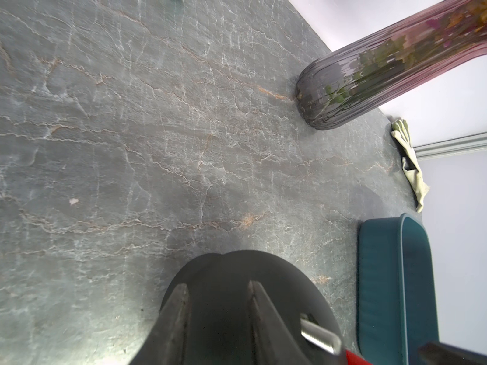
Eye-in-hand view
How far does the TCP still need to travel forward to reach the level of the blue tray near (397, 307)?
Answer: 122 millimetres
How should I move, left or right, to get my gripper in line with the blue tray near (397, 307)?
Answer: Right
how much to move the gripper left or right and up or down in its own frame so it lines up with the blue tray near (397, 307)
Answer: Right: 262 millimetres, then down: 197 millimetres
